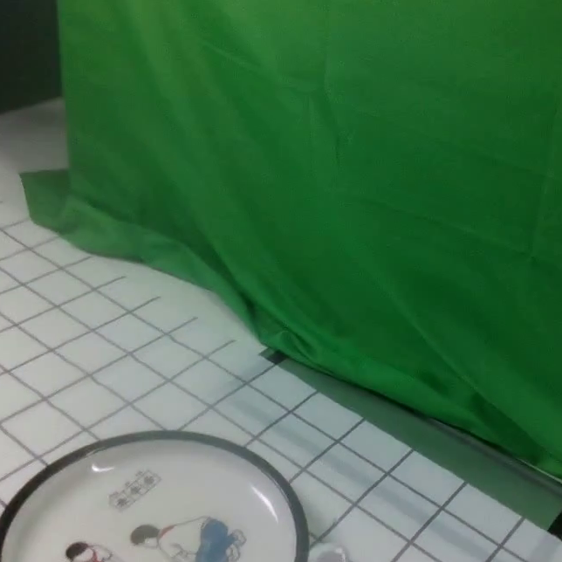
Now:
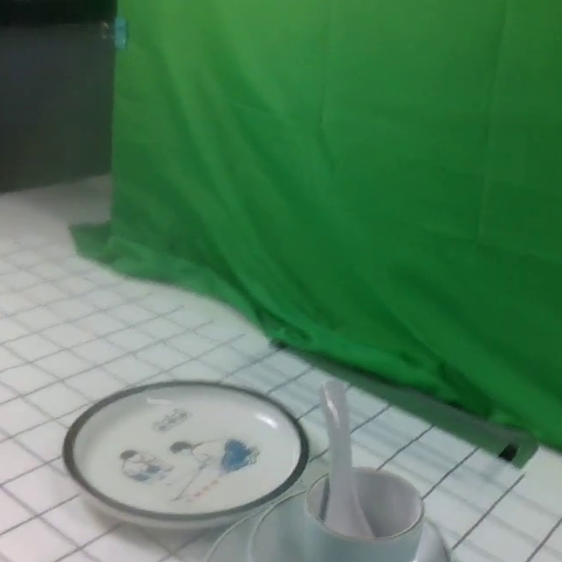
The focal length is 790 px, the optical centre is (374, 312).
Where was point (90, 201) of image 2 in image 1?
[45, 134]
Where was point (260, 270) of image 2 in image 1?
[250, 255]
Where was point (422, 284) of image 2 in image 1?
[454, 296]
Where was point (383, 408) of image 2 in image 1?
[403, 455]
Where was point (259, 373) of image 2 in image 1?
[249, 403]
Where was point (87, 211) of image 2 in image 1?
[42, 151]
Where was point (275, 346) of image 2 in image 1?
[270, 358]
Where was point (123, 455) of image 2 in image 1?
[69, 552]
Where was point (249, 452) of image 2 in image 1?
[231, 540]
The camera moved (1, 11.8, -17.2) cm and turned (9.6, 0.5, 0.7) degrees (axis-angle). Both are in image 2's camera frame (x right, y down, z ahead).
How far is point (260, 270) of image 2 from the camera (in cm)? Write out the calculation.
Same point in image 1: (250, 255)
Lens distortion: small
Corrected for the turn = (250, 255) rotated by (-9.6, -0.5, -0.7) degrees = (243, 389)
Shift in y = 389 - 270 = 119 px
Pixels from centre = 389 - 312 = 77 px
Depth = (focal length · move down - pixels from centre · move ahead) / shift = (790 · 11.8 - 77 · (-17.2)) / 119 = (9322 - (-1324.4)) / 119 = 10646.4 / 119 = 89.5 cm
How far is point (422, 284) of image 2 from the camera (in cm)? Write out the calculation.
Same point in image 1: (454, 296)
Lens distortion: small
Corrected for the turn = (454, 296) rotated by (-9.6, -0.5, -0.7) degrees = (448, 428)
Shift in y = 428 - 284 = 144 px
Pixels from centre = 428 - 312 = 116 px
Depth = (focal length · move down - pixels from centre · move ahead) / shift = (790 · 11.8 - 116 · (-17.2)) / 144 = (9322 - (-1995.2)) / 144 = 11317.2 / 144 = 78.6 cm
